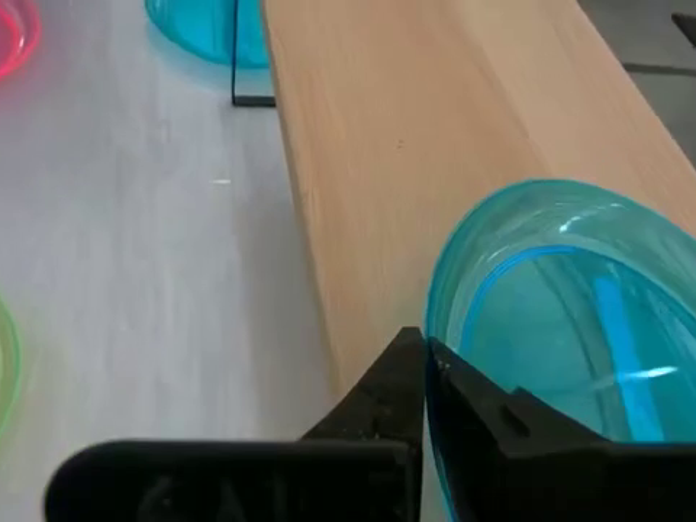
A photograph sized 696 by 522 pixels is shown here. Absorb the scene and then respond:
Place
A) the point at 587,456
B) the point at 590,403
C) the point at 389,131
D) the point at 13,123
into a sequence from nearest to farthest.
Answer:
the point at 587,456 < the point at 590,403 < the point at 389,131 < the point at 13,123

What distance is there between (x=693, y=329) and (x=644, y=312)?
0.016 metres

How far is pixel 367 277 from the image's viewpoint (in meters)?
0.145

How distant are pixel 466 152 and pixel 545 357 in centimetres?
8.5

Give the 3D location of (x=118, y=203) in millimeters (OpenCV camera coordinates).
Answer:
(-147, -37, 306)

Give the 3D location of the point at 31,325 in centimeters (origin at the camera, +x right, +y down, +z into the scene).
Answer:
(-17.0, 3.5, 25.8)

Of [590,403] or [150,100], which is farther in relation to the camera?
[150,100]

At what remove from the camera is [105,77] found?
357mm

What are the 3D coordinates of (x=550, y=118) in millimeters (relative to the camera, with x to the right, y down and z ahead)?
(92, -65, 207)

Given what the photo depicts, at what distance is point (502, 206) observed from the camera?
0.150 m

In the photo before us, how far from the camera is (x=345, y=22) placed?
0.691ft

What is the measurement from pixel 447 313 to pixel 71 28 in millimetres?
397

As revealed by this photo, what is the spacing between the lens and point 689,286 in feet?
0.491

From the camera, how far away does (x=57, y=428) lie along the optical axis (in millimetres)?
235

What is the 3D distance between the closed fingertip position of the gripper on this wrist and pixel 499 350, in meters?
0.041

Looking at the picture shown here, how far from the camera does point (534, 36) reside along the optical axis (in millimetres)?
241

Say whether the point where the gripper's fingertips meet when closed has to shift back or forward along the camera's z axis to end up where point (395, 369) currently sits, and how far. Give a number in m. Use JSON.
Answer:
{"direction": "back", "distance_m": 0.027}

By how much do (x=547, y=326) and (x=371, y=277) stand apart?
0.057 metres

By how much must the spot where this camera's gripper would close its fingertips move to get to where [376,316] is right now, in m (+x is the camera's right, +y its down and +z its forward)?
(-0.008, -0.003, 0.030)

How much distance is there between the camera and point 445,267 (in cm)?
13.7

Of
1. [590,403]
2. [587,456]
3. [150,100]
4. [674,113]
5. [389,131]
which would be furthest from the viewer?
[674,113]

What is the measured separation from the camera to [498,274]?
14.5 centimetres

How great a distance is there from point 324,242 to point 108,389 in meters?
0.171

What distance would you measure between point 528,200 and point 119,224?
0.250 meters

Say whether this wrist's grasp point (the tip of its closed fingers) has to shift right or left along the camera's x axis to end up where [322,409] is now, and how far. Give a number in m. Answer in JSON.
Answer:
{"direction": "left", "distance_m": 0.030}

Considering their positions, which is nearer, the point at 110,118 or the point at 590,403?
the point at 590,403

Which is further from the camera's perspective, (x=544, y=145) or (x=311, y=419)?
(x=311, y=419)
